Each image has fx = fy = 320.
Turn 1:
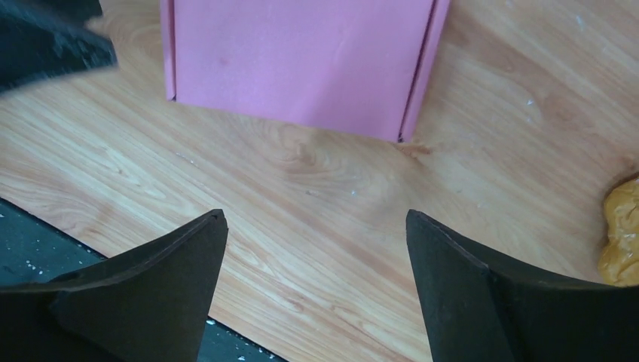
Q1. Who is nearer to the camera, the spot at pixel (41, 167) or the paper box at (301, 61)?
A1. That would be the paper box at (301, 61).

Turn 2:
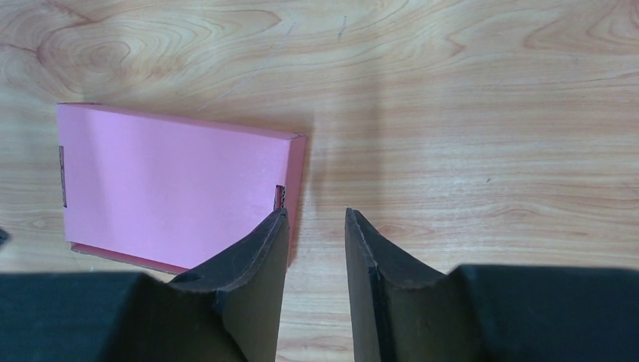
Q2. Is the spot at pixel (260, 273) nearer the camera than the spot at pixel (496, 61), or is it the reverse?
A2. That's the spot at pixel (260, 273).

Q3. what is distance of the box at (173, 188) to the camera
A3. Roughly 0.163 m.

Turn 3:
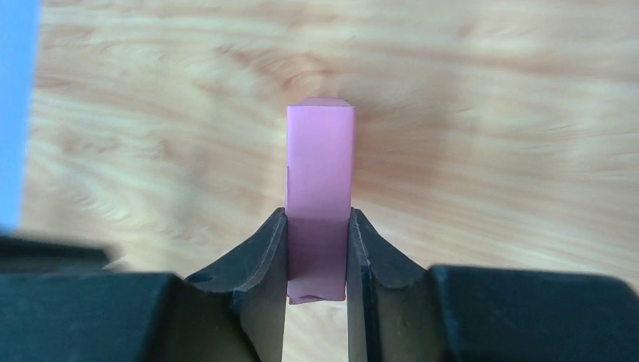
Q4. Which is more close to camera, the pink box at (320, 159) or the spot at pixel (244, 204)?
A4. Pretty sure it's the pink box at (320, 159).

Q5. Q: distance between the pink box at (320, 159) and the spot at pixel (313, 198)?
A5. I'd say 0.015 m.

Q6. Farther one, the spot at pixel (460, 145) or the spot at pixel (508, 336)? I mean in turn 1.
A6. The spot at pixel (460, 145) is the farther one.

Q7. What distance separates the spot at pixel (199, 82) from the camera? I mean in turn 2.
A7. The camera is 0.176 m from the spot at pixel (199, 82).

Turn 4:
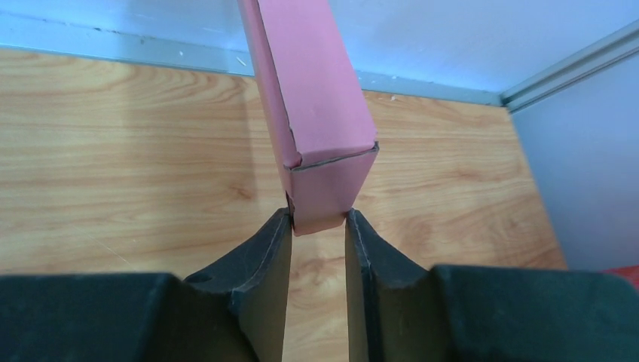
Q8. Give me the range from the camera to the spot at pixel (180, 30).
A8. Around 0.219 m.

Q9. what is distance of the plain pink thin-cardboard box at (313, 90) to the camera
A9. About 0.083 m from the camera.

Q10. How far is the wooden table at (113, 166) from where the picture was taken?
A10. Depth: 0.179 m.

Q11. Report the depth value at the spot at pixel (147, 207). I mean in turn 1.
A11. It's roughly 0.231 m from the lens.

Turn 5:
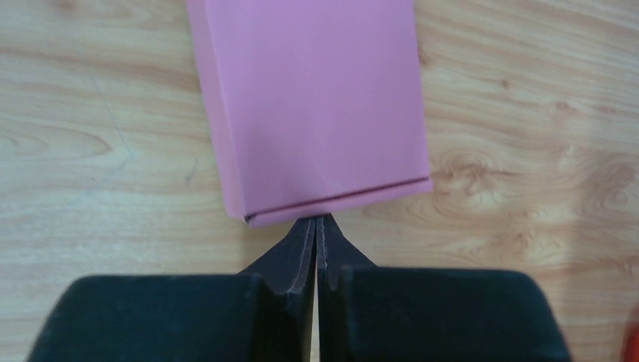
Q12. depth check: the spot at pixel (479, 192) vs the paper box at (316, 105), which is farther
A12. That would be the spot at pixel (479, 192).

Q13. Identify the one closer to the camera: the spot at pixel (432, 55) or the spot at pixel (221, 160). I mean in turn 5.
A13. Closer: the spot at pixel (221, 160)

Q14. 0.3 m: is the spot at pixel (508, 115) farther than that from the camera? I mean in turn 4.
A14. Yes

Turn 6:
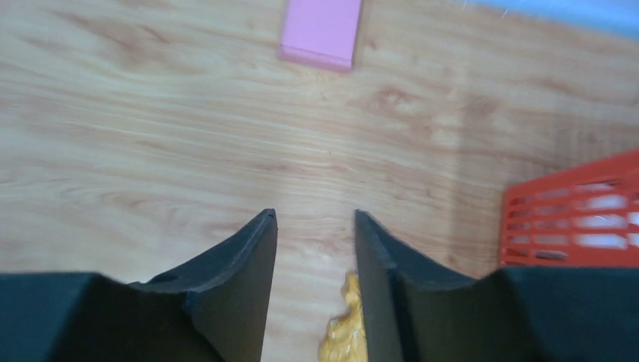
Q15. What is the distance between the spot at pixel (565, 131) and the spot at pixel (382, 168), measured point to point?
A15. They're about 0.253 m apart.

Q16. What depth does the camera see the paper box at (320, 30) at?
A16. I'd say 0.366 m.

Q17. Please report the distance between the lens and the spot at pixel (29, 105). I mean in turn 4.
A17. It's about 0.167 m away.

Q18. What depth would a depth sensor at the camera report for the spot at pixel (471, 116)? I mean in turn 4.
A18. Close to 0.394 m.

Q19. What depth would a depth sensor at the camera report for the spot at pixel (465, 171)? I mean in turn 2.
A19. 0.160 m.

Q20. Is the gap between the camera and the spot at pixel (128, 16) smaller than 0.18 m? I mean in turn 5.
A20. Yes

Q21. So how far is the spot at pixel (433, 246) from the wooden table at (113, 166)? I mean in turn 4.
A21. Looks like 0.254 m.

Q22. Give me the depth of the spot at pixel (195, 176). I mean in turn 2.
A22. Roughly 0.159 m.

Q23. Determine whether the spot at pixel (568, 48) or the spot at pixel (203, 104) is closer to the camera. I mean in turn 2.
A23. The spot at pixel (568, 48) sits closer.

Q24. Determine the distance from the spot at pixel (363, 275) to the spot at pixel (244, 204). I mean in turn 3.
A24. Looks like 0.239 m.

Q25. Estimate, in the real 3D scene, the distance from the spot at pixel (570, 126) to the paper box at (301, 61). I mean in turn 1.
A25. approx 0.144 m

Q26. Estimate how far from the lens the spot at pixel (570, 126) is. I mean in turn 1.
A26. Close to 0.168 m.

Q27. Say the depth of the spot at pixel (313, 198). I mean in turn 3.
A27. Roughly 0.126 m from the viewpoint.

